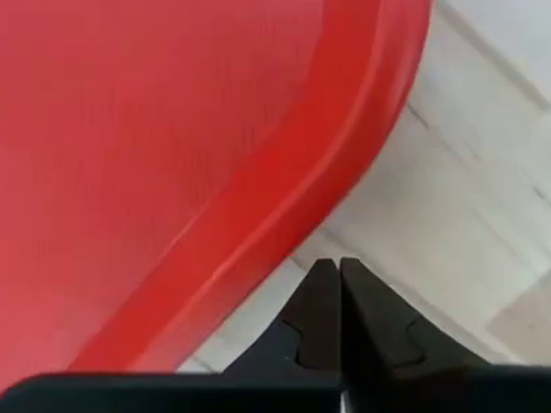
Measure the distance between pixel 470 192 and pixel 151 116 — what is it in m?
0.086

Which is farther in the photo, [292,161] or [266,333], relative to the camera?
[292,161]

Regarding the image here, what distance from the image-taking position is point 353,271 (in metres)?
0.096

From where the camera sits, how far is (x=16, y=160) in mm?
132

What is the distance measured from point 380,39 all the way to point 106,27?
7.0 cm

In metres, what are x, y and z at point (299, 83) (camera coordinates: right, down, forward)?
(0.006, -0.031, 0.115)

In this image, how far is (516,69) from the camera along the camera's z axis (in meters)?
0.108

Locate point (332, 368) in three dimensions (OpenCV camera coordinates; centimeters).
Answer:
(0.8, 2.1, 6.1)

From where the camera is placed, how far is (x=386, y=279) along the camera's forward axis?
0.127 metres

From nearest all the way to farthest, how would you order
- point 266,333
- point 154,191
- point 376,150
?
point 266,333 < point 376,150 < point 154,191

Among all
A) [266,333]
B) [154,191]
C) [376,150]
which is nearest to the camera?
[266,333]

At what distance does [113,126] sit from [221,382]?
10.4 cm

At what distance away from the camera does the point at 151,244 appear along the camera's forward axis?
0.133m

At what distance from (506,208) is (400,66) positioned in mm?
48

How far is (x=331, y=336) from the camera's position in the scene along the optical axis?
69 mm

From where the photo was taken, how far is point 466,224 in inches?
4.72

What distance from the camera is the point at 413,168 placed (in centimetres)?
11.8

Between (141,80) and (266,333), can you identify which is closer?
(266,333)

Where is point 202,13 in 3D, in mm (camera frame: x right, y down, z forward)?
(-18, -48, 114)

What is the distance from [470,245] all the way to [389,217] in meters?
0.023

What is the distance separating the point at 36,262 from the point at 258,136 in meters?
0.079

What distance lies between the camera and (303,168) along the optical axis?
109 mm

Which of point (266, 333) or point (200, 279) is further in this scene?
point (200, 279)
